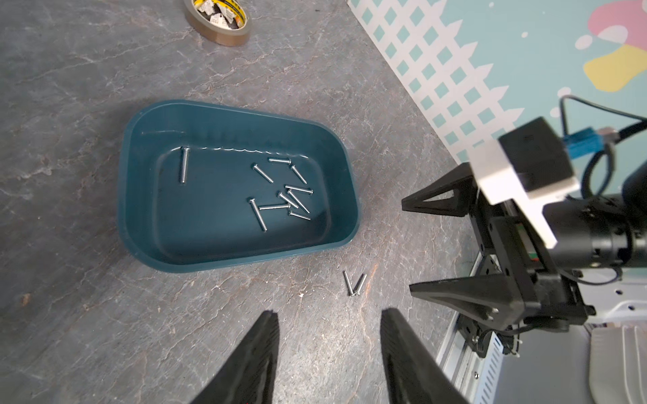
The point at (425,47) is how far from the camera?
(A) 59.8 centimetres (B) 441.4 centimetres (C) 116.4 centimetres (D) 226.7 centimetres
Answer:
A
The point at (354,225) — depth?
(A) 28.2 centimetres (B) 15.1 centimetres
Answer:
A
how far the point at (140,226) from the point at (591,214)
(A) 4.3 centimetres (B) 38.7 centimetres (C) 18.6 centimetres (D) 8.9 centimetres
Answer:
B
Please tell me whether the point at (552,149) or the point at (96,171) is farther from the camera.
(A) the point at (552,149) (B) the point at (96,171)
Answer:
B
Say the depth of the point at (274,200).
(A) 30.9 centimetres (B) 14.8 centimetres
Answer:
A
How far is the point at (140,226) from me, looking through this camera?
(A) 31.3 centimetres (B) 20.8 centimetres
Answer:
B
Give me the range from the camera to the point at (591,214).
(A) 18.2 centimetres (B) 10.3 centimetres
Answer:
A
